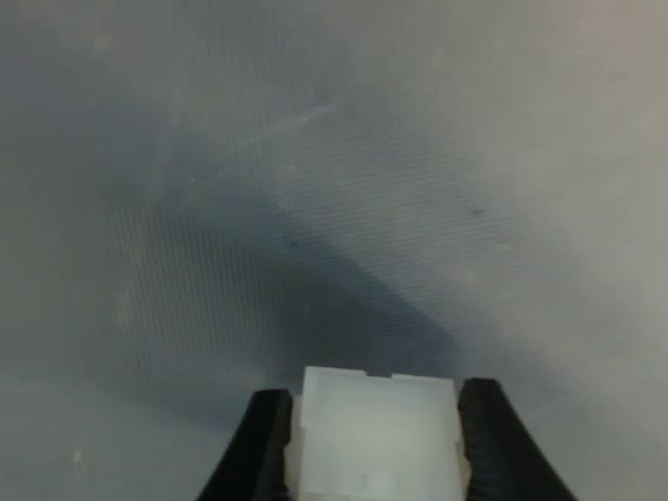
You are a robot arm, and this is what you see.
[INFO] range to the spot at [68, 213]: 11.1 centimetres
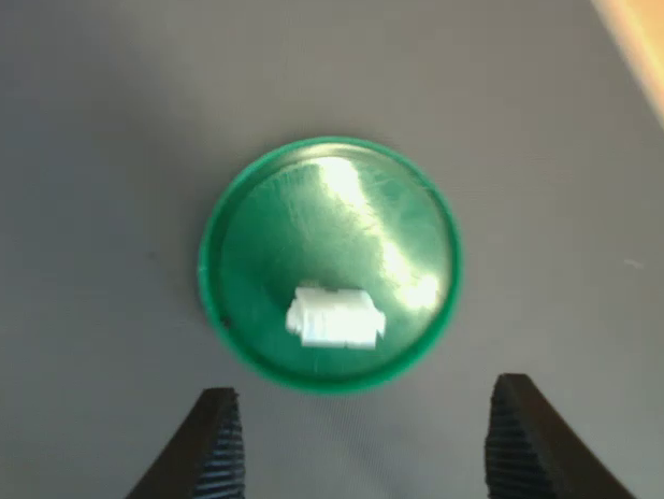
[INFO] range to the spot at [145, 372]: 21.9 centimetres
